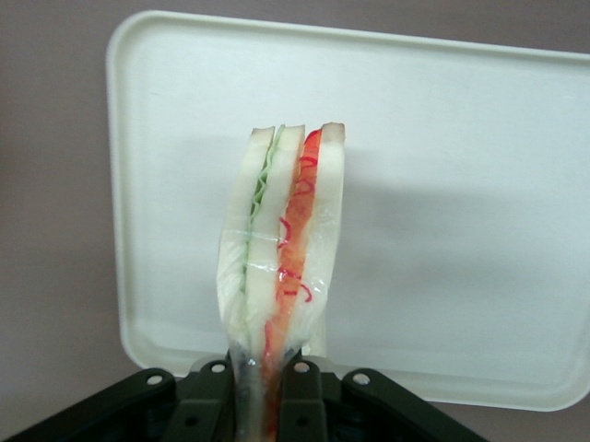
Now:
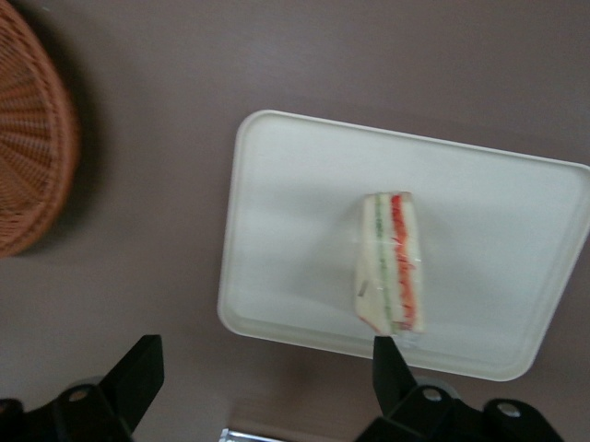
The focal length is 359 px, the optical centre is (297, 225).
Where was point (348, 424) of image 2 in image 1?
out of view
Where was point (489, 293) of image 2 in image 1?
[527, 283]
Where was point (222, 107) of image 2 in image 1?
[78, 15]
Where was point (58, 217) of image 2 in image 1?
out of view
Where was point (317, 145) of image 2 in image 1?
[240, 68]
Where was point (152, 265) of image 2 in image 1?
[15, 283]
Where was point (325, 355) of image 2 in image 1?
hidden
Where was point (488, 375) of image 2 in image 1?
[529, 403]
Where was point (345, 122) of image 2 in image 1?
[280, 25]
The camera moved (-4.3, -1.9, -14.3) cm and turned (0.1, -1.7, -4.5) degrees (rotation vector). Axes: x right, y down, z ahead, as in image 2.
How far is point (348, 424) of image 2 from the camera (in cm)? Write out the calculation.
Match in image 1: out of view, so can't triangulate
Depth ≈ 47.5 cm
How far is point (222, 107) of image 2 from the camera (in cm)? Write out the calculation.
Match in image 1: (78, 15)
Lens distortion: small
Without the rotation = (78, 15) rotated by (-0.1, 1.7, 4.5) degrees = (109, 4)
Parallax in x = 109 - 222 = -113 px
Pixels from centre = 109 - 297 = -188 px
Depth = (focal length · move right - pixels from centre · move ahead) / parallax = (359 · (-4.3) - (-188) · (-14.3)) / (-113) = (-1543.7 - 2688.4) / (-113) = -4232.1 / (-113) = 37.5 cm
